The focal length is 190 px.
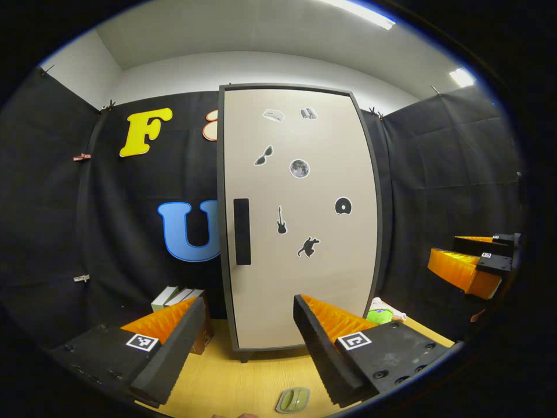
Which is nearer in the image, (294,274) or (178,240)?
(294,274)

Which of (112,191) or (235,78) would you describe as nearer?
(112,191)

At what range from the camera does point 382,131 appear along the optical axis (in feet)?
3.61

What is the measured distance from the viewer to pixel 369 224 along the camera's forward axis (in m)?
0.42

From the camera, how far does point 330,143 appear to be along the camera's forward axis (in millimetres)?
419

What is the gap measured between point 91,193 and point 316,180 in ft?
3.45

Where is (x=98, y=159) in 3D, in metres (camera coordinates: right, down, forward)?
(-0.947, -0.317, 0.607)

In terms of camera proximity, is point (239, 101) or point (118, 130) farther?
point (118, 130)

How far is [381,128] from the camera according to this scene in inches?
43.40

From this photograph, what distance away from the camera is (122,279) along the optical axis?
2.071 feet

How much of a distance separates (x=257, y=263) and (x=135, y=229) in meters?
0.69

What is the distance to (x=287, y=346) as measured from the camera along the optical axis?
15.51 inches

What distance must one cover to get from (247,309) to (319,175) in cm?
39.3

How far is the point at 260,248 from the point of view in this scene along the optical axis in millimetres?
387

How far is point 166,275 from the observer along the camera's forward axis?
0.71 metres

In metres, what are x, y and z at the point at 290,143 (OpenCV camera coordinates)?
(0.032, -0.170, 0.406)

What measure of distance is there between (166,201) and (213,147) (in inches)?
14.76
